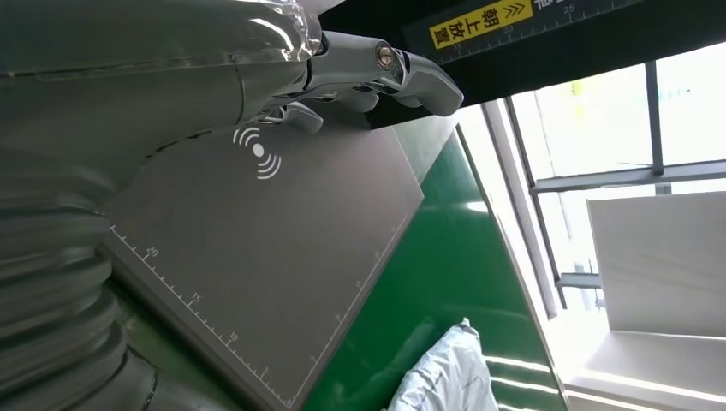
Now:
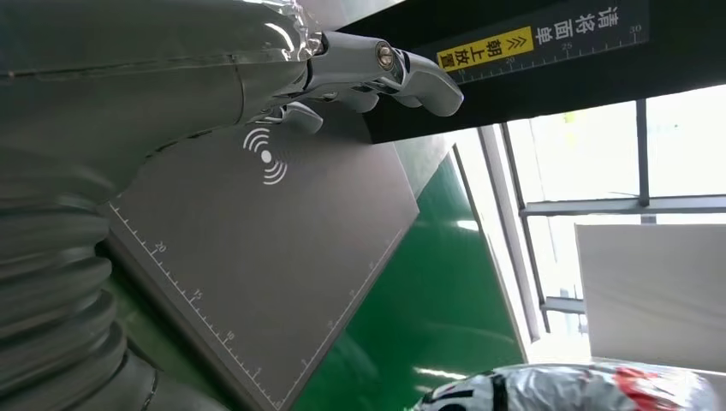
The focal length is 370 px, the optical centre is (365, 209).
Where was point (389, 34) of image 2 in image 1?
[378, 12]
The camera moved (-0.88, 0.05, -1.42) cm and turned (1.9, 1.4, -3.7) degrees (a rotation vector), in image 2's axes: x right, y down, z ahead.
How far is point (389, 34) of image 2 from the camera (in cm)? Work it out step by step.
In image 1: (378, 12)
Lens distortion: small
Corrected for the turn = (378, 12) rotated by (-1.9, -1.4, 3.7) degrees = (381, 29)
Shift in x = 381 − 389 = -8 px, too small to triangulate
Depth ≈ 40.2 cm
